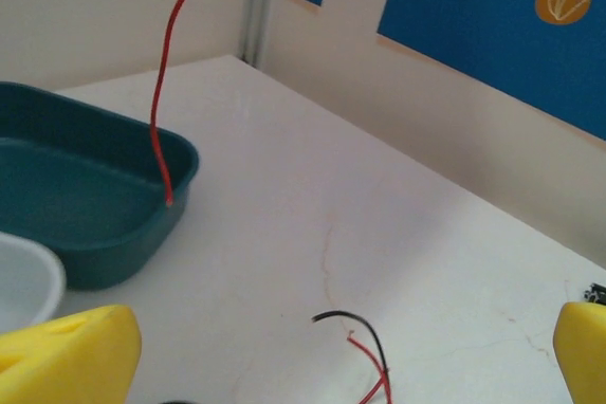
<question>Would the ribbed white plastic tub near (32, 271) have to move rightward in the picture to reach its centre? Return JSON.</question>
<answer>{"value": "yes"}</answer>
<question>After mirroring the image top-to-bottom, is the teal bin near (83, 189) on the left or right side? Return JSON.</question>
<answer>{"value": "left"}</answer>
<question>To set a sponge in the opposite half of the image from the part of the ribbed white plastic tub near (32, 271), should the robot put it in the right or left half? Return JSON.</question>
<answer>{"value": "right"}</answer>
